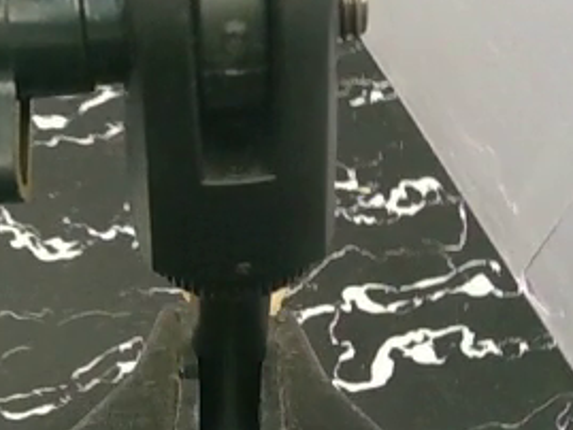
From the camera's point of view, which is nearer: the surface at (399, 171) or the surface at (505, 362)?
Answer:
surface at (505, 362)
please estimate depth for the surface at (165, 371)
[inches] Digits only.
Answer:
4.3
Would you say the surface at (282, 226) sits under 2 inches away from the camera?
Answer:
no
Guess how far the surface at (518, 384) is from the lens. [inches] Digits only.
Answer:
18.8
